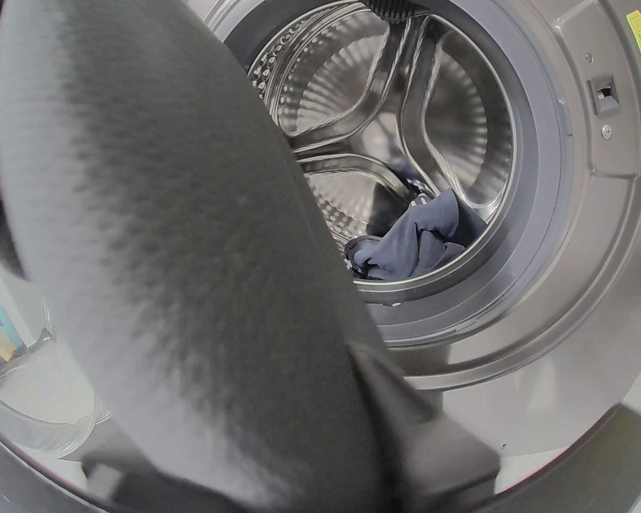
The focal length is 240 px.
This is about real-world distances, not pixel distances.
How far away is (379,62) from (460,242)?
31.4 centimetres

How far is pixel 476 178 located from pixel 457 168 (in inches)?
1.84

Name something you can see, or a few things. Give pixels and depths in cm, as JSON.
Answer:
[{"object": "steel drum", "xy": [397, 103], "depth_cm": 34.1}]

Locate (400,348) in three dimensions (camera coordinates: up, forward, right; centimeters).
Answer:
(-8.9, 22.4, 7.7)

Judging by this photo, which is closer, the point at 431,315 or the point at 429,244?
the point at 431,315

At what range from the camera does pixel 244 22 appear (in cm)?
12.0

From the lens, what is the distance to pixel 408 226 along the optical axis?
0.33 metres

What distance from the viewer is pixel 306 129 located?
44.4 cm

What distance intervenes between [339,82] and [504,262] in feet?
1.30

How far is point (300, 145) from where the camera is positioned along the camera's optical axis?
0.46m

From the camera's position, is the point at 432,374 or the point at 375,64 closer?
the point at 432,374

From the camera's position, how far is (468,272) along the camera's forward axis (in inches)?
8.39

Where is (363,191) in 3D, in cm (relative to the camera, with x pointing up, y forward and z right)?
(13.0, 47.8, 8.9)

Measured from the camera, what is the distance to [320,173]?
487 millimetres

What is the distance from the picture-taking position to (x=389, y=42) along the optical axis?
0.30 m

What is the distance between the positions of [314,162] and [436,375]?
42.4cm

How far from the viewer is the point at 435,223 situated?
28.6cm

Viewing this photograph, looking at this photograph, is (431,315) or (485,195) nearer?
(431,315)
